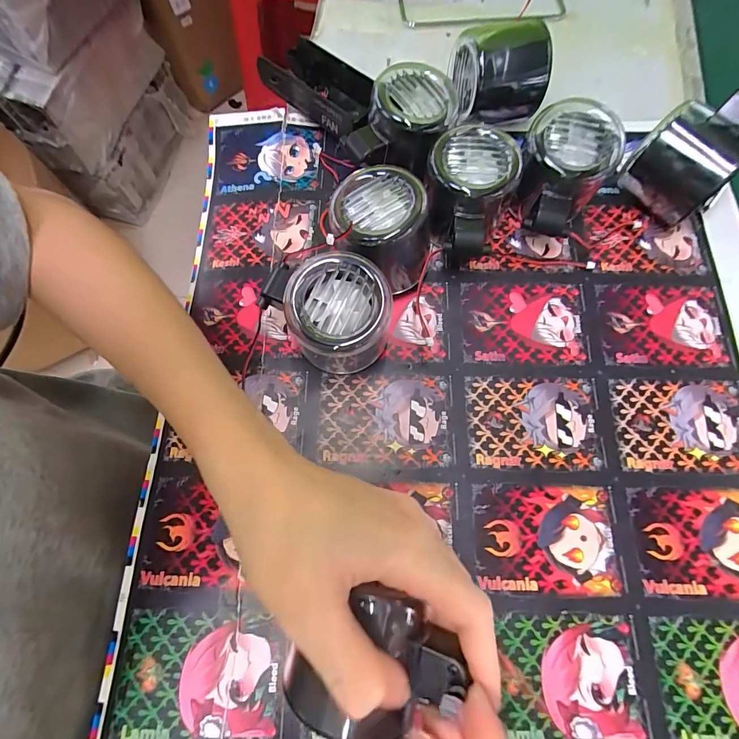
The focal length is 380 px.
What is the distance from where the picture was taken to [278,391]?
23.9 cm

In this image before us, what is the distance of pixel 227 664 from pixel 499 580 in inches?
5.86

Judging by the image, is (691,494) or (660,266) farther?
(660,266)

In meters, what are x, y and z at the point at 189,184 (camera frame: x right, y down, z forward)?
(-0.680, -0.697, 1.438)

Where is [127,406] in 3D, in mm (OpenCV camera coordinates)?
(-206, 32, 324)

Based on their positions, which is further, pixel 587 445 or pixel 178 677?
pixel 587 445

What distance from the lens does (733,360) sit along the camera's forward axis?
9.59 inches

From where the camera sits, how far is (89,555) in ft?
0.655

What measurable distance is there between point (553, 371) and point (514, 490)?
8.1 centimetres

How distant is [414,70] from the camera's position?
9.62 inches

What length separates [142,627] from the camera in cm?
19.8

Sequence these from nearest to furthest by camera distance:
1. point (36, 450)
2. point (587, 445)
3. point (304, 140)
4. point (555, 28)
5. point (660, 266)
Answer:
point (36, 450), point (587, 445), point (660, 266), point (304, 140), point (555, 28)

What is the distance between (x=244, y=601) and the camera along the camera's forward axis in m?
0.202

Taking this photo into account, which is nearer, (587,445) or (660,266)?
(587,445)

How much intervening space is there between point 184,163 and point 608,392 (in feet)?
5.216

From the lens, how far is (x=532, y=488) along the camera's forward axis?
8.86 inches

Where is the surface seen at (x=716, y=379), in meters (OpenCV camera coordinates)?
(0.221, 0.007, 0.242)

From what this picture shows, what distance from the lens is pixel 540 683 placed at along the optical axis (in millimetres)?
196

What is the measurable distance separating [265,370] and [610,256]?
0.814ft

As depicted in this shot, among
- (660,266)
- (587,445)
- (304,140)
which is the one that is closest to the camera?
(587,445)

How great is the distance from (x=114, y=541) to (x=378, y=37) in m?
0.462

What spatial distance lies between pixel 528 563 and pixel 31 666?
0.780 ft

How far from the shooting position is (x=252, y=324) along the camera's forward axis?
9.85 inches
